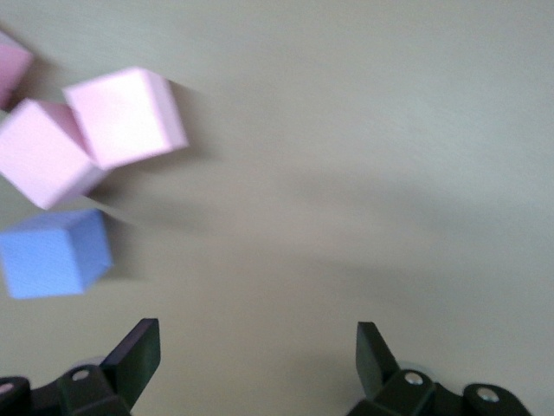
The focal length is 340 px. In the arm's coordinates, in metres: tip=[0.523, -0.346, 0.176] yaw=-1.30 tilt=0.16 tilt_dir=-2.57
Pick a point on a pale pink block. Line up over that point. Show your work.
Pale pink block: pixel (45, 160)
Where the gripper would land: (260, 230)
Error right in the picture ~ -0.162 m
Error up in the picture ~ 0.080 m
Picture right, in the arm's axes = (cos(yaw), sin(yaw)) = (cos(-1.30), sin(-1.30)) = (0.267, -0.964)
Picture up, in the arm's axes = (-sin(yaw), cos(yaw)) = (0.964, 0.267)
Move = error right * picture right + error up * picture up = -0.162 * (0.267, -0.964) + 0.080 * (0.964, 0.267) = (0.034, 0.178) m
Goal = tip + move = (0.523, -0.346) + (0.034, 0.178) = (0.557, -0.168) m
Distance to move = sqrt(0.034**2 + 0.178**2) = 0.181 m
Lined up already (within 0.02 m)? 0.181 >= 0.02, so no
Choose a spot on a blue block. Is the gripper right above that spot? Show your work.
Blue block: pixel (54, 253)
Where the gripper would land: (260, 230)
Error right in the picture ~ -0.169 m
Error up in the picture ~ 0.005 m, ignoring height (the point only appears below the landing spot because of the viewpoint)
Picture right, in the arm's axes = (cos(yaw), sin(yaw)) = (cos(-1.30), sin(-1.30)) = (0.267, -0.964)
Picture up, in the arm's axes = (-sin(yaw), cos(yaw)) = (0.964, 0.267)
Move = error right * picture right + error up * picture up = -0.169 * (0.267, -0.964) + 0.005 * (0.964, 0.267) = (-0.040, 0.164) m
Goal = tip + move = (0.523, -0.346) + (-0.040, 0.164) = (0.483, -0.182) m
Distance to move = sqrt((-0.040)**2 + 0.164**2) = 0.169 m
Lined up (within 0.02 m)? 0.169 >= 0.02, so no
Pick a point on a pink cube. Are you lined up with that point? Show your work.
Pink cube: pixel (16, 60)
Where the gripper would land: (260, 230)
Error right in the picture ~ -0.200 m
Error up in the picture ~ 0.161 m
Picture right, in the arm's axes = (cos(yaw), sin(yaw)) = (cos(-1.30), sin(-1.30)) = (0.267, -0.964)
Picture up, in the arm's axes = (-sin(yaw), cos(yaw)) = (0.964, 0.267)
Move = error right * picture right + error up * picture up = -0.200 * (0.267, -0.964) + 0.161 * (0.964, 0.267) = (0.102, 0.236) m
Goal = tip + move = (0.523, -0.346) + (0.102, 0.236) = (0.625, -0.110) m
Distance to move = sqrt(0.102**2 + 0.236**2) = 0.257 m
Lined up (within 0.02 m)? 0.257 >= 0.02, so no
